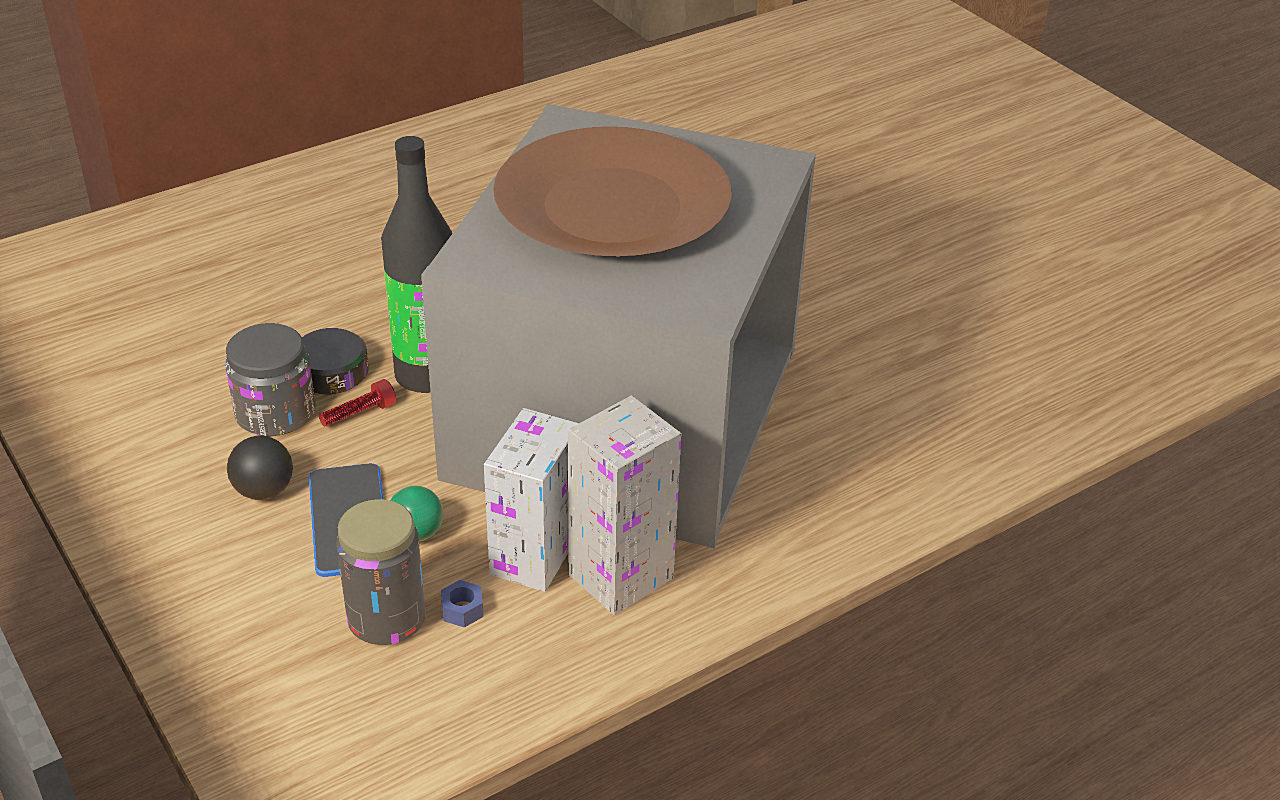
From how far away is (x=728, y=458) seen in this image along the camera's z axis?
5.564 ft

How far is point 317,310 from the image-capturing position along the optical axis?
6.244 feet

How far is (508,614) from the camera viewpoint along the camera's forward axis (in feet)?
5.05

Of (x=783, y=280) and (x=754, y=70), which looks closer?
(x=783, y=280)

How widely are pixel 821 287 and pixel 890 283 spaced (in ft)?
0.29

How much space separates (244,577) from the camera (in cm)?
156.9

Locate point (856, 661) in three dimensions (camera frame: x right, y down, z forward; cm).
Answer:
(35.1, 42.4, 258.3)

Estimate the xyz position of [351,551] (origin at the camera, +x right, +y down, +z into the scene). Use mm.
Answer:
(-259, 136, 1430)

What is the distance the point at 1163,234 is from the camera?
207.1cm

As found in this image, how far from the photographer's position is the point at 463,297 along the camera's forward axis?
1.51 m

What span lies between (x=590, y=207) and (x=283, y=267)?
53.9 cm

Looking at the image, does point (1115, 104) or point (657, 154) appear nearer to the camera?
point (657, 154)

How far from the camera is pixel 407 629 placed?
4.917 feet

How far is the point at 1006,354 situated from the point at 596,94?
77.1cm

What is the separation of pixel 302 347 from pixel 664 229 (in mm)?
420

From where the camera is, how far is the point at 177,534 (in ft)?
5.29

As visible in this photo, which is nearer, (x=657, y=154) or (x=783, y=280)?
(x=657, y=154)
